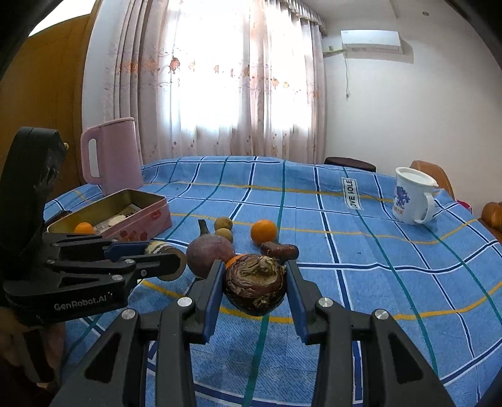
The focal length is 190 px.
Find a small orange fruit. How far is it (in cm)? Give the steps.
Position in the image: (264, 231)
Edge pixels: (250, 234), (276, 227)
Size in the image = √((276 − 250)² + (234 − 227)²) = 27 px
Real size ≈ 3.5 cm
Depth = focal length × real size / size in the image = 190 × 3.5 / 27 = 24.6 cm
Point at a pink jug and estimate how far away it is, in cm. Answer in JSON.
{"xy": [109, 143], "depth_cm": 38.4}
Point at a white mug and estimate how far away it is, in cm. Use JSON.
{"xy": [413, 205], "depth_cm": 27.4}
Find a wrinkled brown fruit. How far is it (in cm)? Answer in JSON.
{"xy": [255, 280], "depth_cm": 10.2}
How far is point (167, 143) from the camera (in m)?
1.062
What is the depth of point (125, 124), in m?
0.395
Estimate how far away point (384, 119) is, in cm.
170.6
